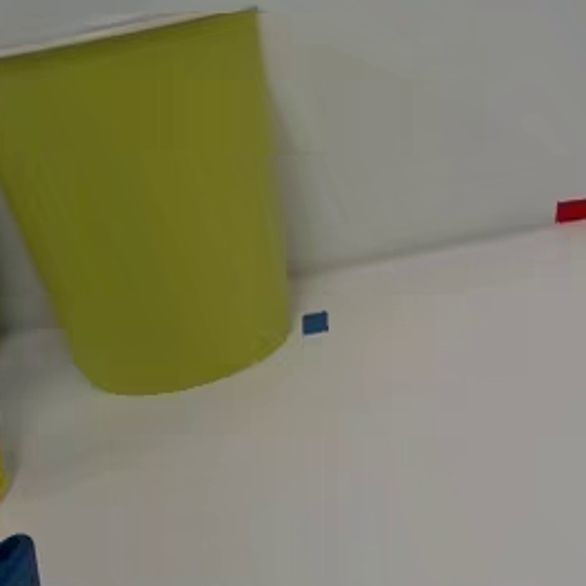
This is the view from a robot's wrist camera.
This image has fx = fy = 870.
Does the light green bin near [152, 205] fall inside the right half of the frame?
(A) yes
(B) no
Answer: (B) no
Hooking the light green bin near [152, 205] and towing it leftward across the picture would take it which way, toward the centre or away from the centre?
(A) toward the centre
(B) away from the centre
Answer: (B) away from the centre
